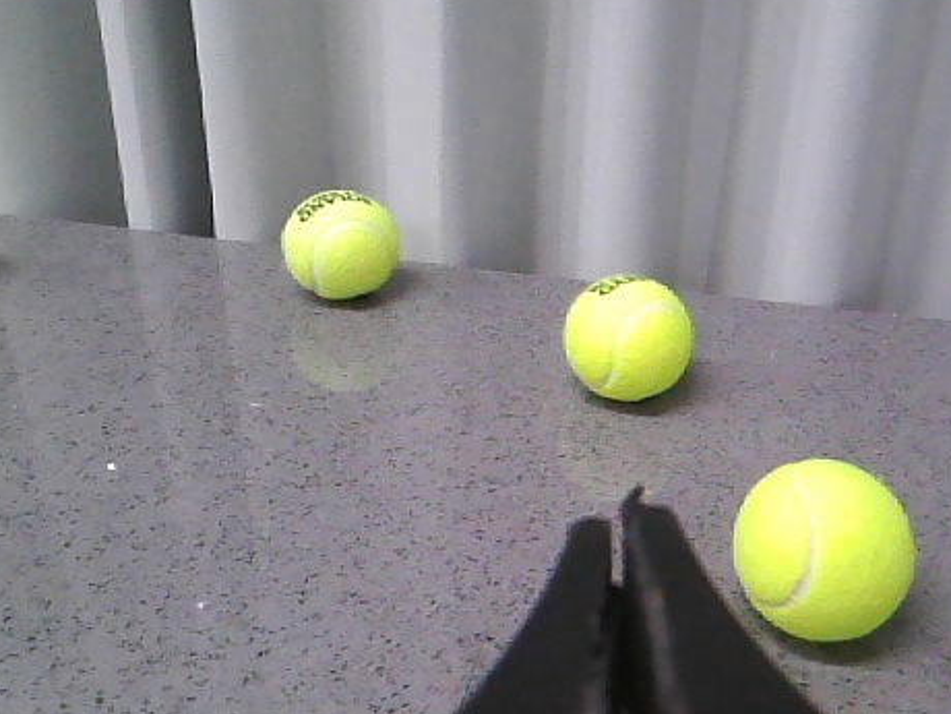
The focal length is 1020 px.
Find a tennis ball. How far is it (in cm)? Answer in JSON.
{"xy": [821, 541], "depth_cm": 35.6}
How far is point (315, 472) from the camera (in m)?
0.460
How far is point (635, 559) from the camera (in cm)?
10.0
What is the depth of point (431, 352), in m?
0.570
